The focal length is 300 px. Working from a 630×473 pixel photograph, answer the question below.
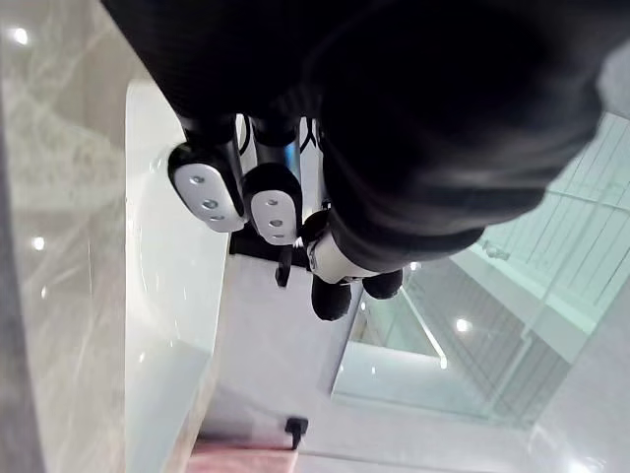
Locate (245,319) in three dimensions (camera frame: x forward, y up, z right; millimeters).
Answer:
(748, -185, -195)

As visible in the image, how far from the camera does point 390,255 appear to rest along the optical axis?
0.281ft

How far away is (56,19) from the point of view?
3.87 inches

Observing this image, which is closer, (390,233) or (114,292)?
(390,233)

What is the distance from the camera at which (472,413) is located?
3.180 ft

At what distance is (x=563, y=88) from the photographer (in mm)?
51

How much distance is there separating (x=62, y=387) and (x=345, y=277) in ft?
0.541

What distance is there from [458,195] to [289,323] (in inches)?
28.97

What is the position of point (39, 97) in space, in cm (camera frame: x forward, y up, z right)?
(10.2, 5.2, -9.9)

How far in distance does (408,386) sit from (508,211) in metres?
0.952

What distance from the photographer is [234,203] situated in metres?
0.105

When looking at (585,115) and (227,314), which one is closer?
(585,115)

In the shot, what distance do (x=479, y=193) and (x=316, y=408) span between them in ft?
3.037

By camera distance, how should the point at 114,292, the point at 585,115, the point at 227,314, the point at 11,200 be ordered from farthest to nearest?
the point at 227,314, the point at 114,292, the point at 11,200, the point at 585,115

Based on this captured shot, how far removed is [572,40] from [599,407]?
1.434 metres

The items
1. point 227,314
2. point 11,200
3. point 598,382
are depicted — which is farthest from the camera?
point 598,382

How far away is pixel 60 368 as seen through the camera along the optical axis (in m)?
0.151

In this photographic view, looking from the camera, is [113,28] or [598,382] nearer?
[113,28]

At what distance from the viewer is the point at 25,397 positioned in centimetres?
14.6

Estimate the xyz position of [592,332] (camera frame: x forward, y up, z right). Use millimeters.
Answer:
(932, -272, 849)

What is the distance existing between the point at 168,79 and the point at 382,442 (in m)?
1.108

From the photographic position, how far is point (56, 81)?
105mm

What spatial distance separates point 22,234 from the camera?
116 millimetres
